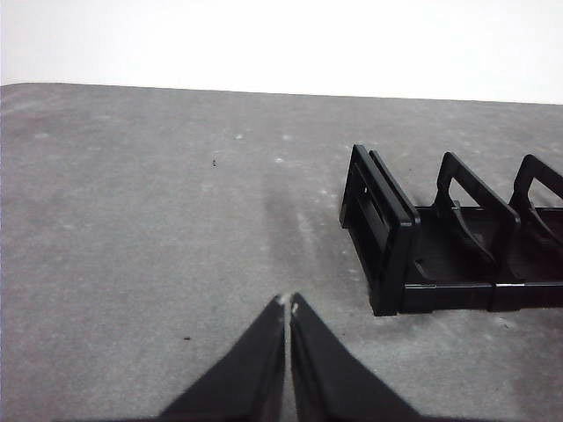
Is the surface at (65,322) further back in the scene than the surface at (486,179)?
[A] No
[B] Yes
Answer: A
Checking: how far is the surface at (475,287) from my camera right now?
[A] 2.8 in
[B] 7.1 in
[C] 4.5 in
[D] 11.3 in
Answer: D
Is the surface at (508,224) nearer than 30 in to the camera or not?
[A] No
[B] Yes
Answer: B
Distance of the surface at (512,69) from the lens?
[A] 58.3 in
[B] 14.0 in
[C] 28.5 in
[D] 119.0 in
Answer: C
